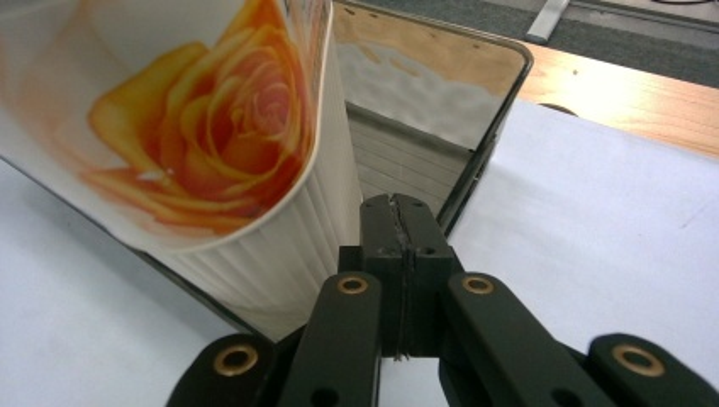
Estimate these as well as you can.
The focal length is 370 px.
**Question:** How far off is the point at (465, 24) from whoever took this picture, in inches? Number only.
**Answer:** 50.1

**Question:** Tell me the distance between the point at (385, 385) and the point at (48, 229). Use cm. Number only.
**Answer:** 22.0

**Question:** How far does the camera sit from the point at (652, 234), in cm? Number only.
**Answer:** 18.6

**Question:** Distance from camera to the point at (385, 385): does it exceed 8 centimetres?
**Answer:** yes

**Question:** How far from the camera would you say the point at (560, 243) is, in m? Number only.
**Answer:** 0.188

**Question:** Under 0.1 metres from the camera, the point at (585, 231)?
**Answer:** no

